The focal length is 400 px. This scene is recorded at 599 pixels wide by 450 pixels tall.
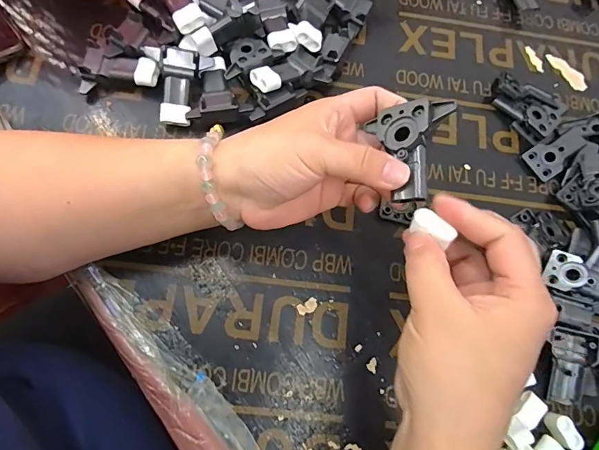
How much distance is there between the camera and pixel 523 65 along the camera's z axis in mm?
428

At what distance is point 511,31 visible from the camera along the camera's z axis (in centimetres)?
43.6

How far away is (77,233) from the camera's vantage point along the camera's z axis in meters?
0.272

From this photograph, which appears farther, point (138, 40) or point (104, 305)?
point (138, 40)

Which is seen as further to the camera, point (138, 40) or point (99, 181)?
point (138, 40)

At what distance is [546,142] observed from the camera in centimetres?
39.2

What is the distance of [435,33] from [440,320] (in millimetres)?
339

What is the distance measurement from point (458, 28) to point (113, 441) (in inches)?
19.71

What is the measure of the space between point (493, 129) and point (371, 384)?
0.883ft

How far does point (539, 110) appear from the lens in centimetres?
39.2

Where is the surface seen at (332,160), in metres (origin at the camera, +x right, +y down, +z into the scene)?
(0.019, -0.038, 0.235)

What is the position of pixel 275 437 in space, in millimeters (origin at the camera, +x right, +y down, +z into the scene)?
(-19, 160, 306)

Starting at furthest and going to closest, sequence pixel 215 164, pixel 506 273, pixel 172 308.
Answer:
pixel 172 308
pixel 215 164
pixel 506 273

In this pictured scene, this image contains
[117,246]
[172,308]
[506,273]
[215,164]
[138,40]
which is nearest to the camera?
[506,273]

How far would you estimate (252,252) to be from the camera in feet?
1.121

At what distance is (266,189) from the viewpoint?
24.6cm

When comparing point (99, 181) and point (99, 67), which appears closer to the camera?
point (99, 181)

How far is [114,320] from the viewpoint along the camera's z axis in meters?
0.315

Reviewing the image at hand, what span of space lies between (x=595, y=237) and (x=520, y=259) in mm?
211

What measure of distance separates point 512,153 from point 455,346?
26.8cm

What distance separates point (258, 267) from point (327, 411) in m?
0.125

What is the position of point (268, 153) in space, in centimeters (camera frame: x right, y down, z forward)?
(-1.8, -4.3, 24.1)

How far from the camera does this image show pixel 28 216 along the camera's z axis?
0.860 feet
